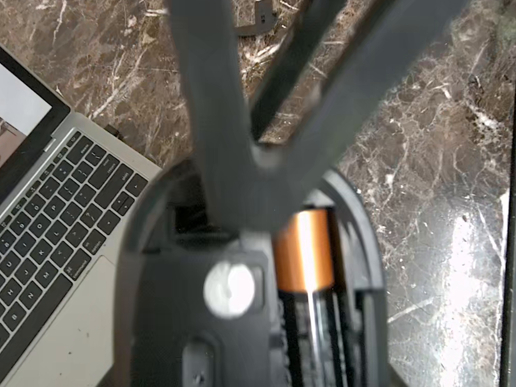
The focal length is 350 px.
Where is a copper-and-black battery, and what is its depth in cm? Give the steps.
Pixel: (304, 251)
Opposite edges: (281, 318), (340, 312)
Size in pixels = √((340 - 281)² + (318 - 312)²) = 59 px
Physical size ≈ 1.3 cm
Distance = focal length · physical size / size in pixels = 350 · 1.3 / 59 = 7.7 cm
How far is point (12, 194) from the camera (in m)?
0.33
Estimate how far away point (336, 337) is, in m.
0.07
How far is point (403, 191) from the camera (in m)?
0.28
